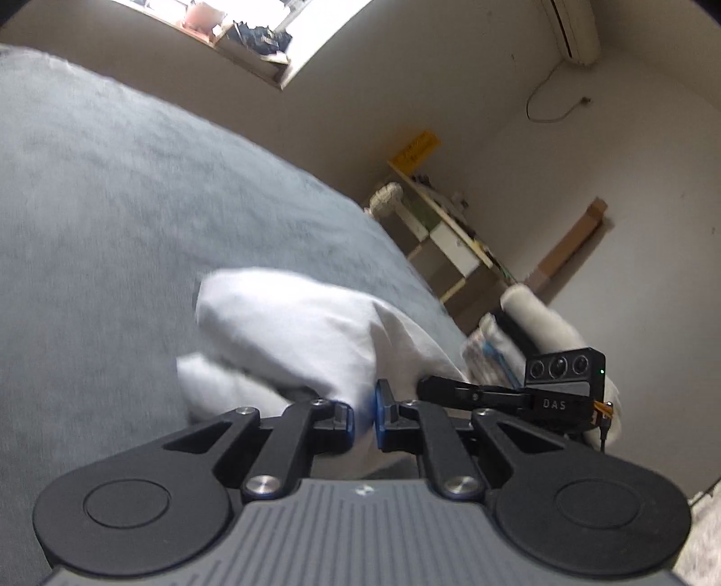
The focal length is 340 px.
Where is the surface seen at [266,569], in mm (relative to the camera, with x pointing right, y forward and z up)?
(-15, 41, -42)

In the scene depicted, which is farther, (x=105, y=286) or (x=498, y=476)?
(x=105, y=286)

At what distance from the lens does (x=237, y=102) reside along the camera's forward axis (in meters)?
1.182

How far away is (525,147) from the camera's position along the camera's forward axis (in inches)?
67.58

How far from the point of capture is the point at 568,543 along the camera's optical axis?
4.0 centimetres

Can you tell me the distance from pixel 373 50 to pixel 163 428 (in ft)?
5.480

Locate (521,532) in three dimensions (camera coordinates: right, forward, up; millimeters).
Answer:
(29, 46, -40)

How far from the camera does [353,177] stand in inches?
68.68

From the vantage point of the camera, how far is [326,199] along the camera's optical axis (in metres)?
0.835

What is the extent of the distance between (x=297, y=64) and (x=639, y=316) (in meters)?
2.035

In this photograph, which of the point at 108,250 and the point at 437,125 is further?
the point at 437,125

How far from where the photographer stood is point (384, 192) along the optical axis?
1148 mm

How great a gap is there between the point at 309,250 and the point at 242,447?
0.476 meters

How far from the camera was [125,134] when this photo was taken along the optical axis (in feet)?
1.182

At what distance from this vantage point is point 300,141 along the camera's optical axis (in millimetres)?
1463

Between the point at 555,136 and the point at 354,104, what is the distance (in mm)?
1227

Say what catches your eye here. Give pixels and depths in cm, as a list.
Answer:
- grey bedcover (112,203): 26.5 cm

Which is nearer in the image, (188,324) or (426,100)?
(188,324)
